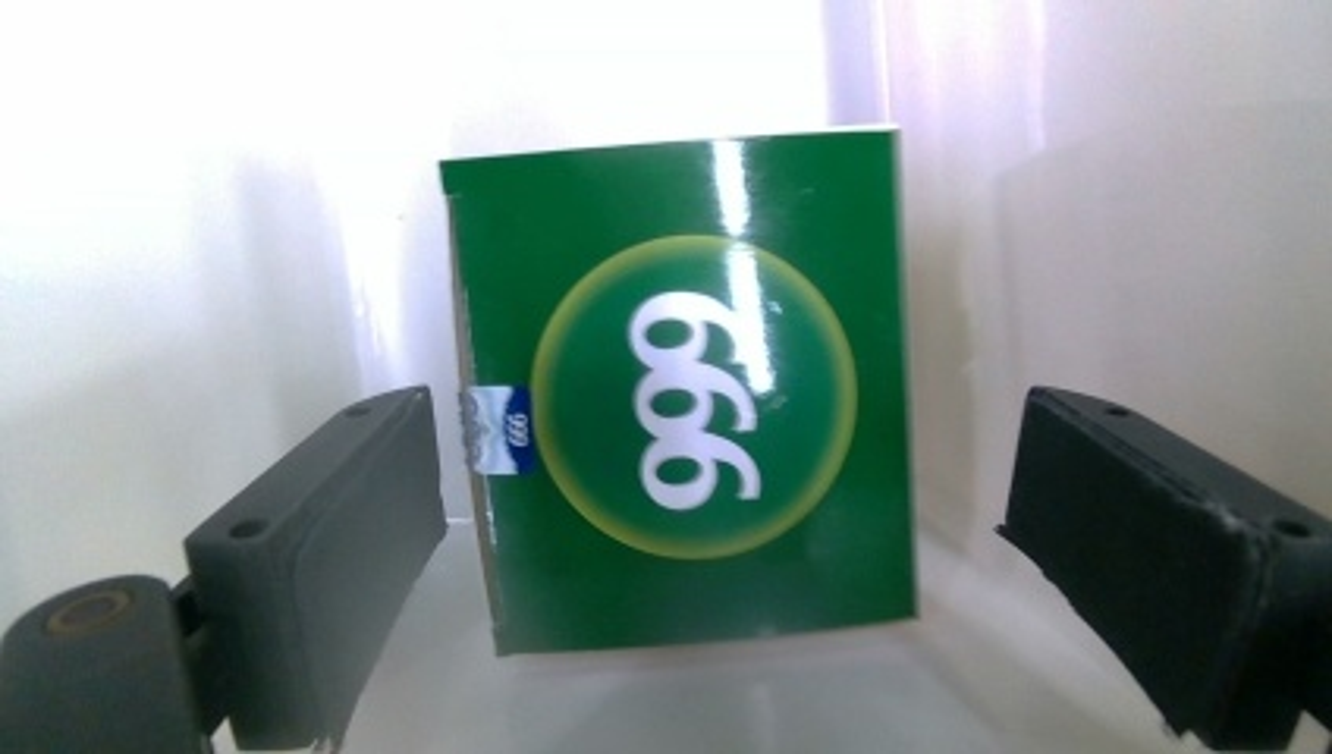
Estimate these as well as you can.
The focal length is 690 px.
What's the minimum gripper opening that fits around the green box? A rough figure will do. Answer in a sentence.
For the green box, the width is 74mm.
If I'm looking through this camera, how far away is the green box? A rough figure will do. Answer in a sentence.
The green box is at a depth of 112mm.
